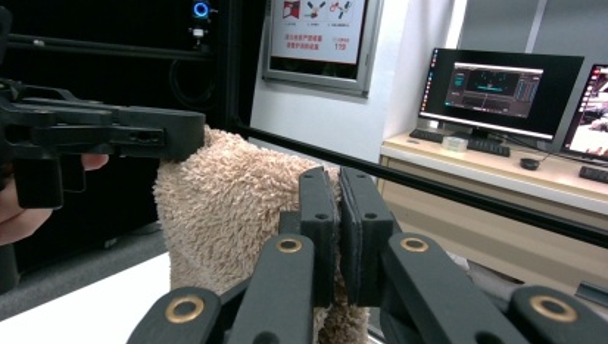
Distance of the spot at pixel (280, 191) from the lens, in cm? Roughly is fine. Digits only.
13
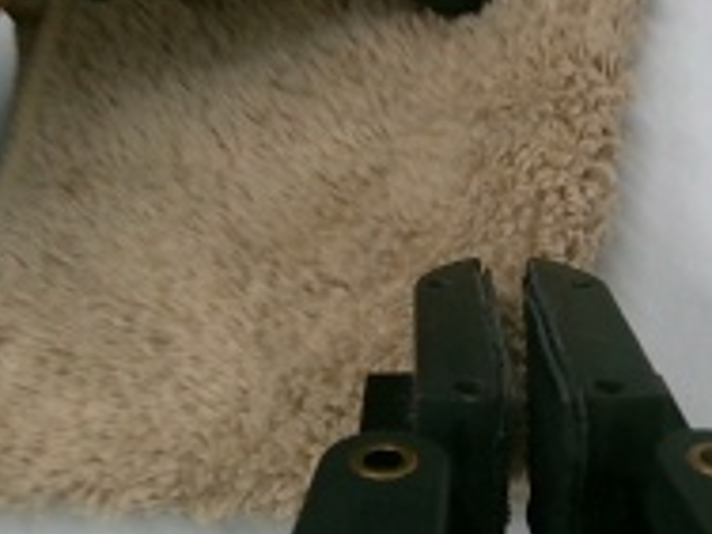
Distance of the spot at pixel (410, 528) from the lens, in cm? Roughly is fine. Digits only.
6
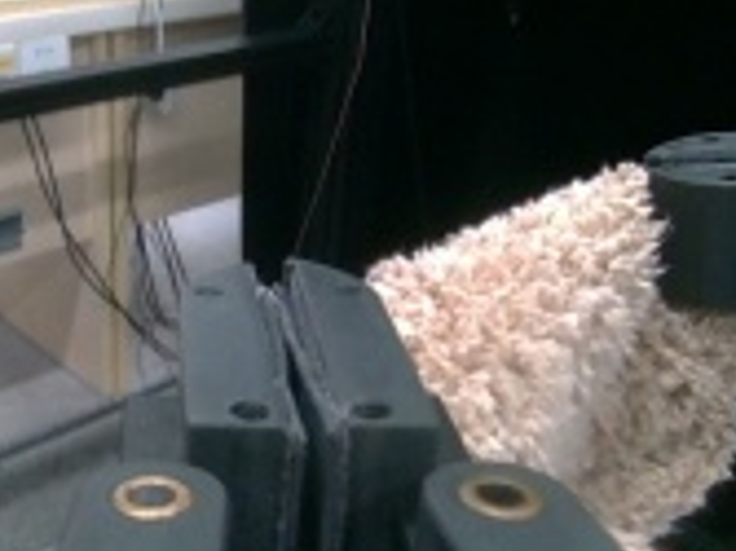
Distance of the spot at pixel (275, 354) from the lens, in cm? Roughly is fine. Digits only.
9
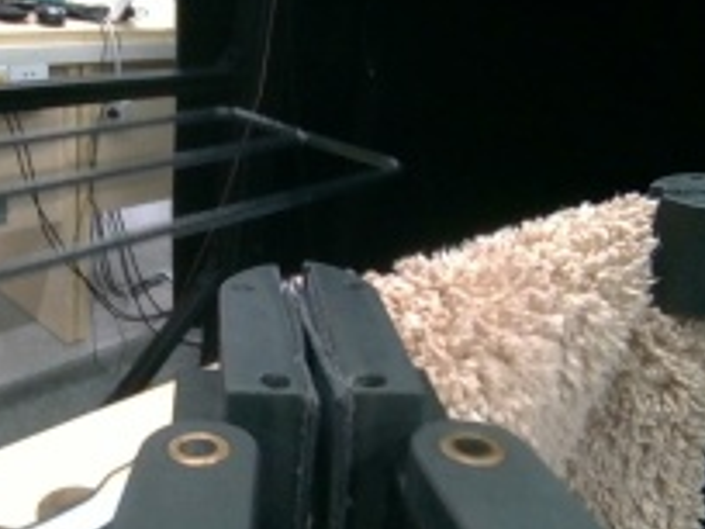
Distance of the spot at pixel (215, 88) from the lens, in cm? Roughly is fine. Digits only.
139
